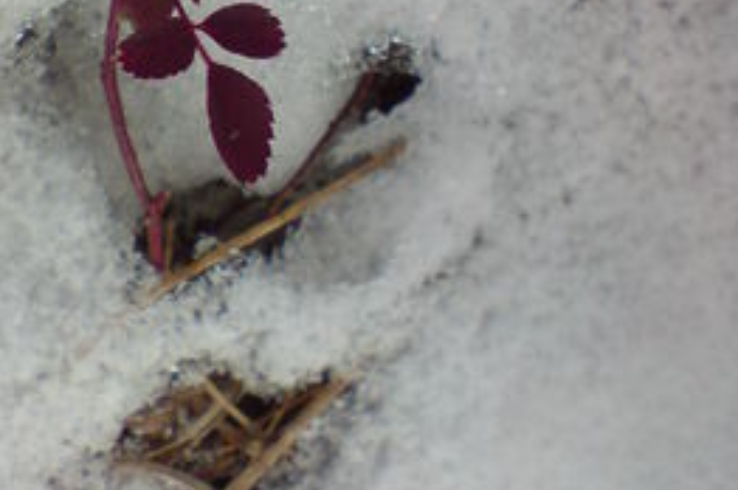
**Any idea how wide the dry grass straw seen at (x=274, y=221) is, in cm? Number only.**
0.2

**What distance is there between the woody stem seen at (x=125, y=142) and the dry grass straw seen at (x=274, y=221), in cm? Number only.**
2.5

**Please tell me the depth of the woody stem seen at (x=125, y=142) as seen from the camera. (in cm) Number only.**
25.1

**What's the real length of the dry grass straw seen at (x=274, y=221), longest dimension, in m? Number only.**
0.041

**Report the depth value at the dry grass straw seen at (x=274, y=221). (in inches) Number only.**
10.4

